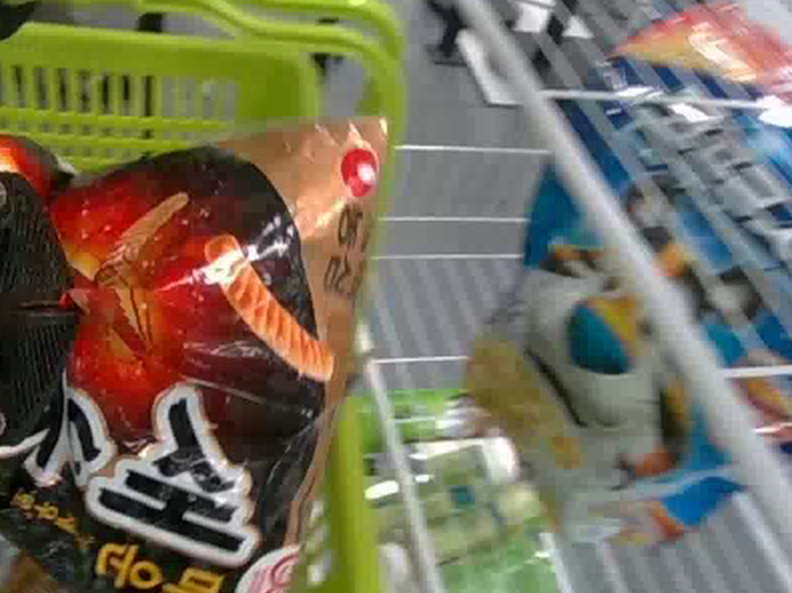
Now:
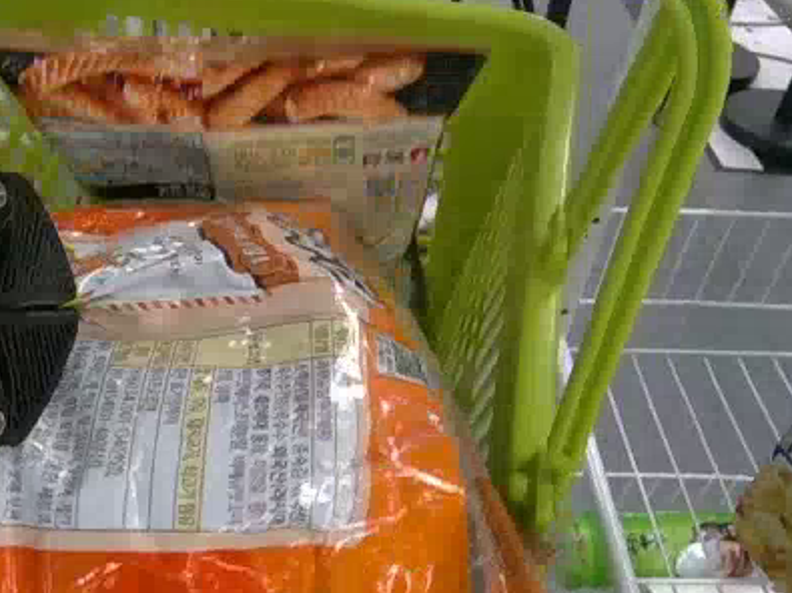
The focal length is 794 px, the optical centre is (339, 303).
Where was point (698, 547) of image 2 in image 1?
[453, 414]
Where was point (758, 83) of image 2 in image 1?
[520, 26]
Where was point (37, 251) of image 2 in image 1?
on the gripper
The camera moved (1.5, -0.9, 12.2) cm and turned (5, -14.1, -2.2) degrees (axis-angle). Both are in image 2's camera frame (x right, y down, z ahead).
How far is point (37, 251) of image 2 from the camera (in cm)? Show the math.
Match in image 1: it moves with the camera, so can't triangulate
Depth ≈ 15.7 cm
